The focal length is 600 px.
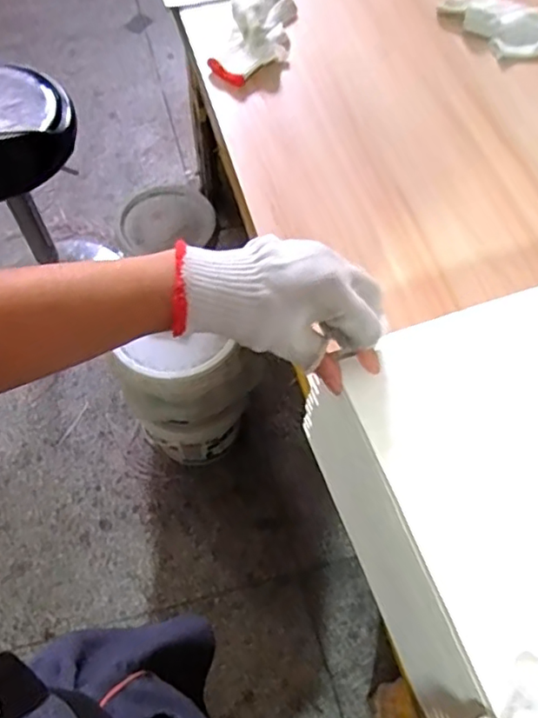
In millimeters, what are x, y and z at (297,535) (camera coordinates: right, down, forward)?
(65, 403, 1344)

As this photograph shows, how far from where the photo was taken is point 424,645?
0.49 meters

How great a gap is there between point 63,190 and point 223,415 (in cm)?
98.6

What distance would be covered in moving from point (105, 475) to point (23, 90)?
827mm

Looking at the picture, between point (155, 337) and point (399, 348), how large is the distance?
2.290ft

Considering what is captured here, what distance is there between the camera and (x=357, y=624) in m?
1.25

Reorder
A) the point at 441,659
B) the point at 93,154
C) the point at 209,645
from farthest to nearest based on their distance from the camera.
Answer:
the point at 93,154, the point at 209,645, the point at 441,659

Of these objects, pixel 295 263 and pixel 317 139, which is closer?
pixel 295 263

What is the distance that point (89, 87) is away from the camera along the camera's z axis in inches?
83.28

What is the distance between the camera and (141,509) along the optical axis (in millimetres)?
1365

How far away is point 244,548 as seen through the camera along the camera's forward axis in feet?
4.37

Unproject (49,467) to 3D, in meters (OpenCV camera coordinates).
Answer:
(-0.526, 0.259, 1.406)

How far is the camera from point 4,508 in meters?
1.35

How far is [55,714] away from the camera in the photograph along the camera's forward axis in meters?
0.26

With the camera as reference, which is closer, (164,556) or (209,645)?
(209,645)

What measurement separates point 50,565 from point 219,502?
39.9 cm

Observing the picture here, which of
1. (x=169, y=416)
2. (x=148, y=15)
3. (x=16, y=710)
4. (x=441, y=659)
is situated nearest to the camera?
(x=16, y=710)

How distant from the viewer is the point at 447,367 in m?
0.44

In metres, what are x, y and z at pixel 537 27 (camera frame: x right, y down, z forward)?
(0.365, -0.449, 0.871)

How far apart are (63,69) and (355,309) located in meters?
2.19

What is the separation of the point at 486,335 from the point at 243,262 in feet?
0.64

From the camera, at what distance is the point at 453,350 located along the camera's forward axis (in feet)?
1.47

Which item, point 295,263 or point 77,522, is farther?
point 77,522
